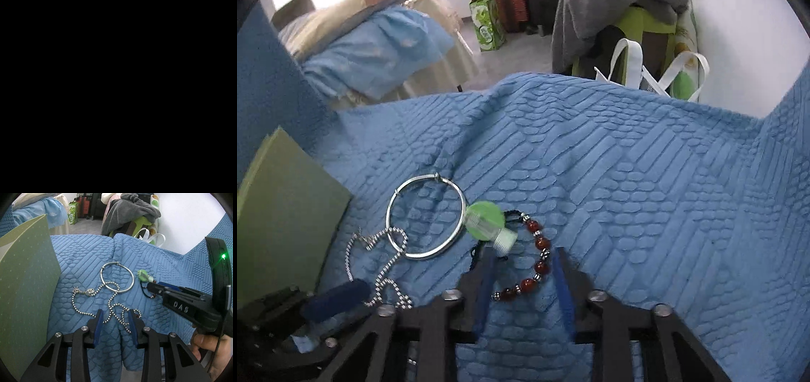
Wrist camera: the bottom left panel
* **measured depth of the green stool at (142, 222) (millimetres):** 479
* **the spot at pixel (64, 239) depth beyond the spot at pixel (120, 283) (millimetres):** 29
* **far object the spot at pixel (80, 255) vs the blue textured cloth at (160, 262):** blue textured cloth at (160, 262)
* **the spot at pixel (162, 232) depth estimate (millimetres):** 582
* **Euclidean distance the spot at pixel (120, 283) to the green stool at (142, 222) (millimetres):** 581
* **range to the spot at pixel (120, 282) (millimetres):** 160
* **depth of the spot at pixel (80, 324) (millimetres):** 114
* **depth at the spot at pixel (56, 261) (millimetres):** 110
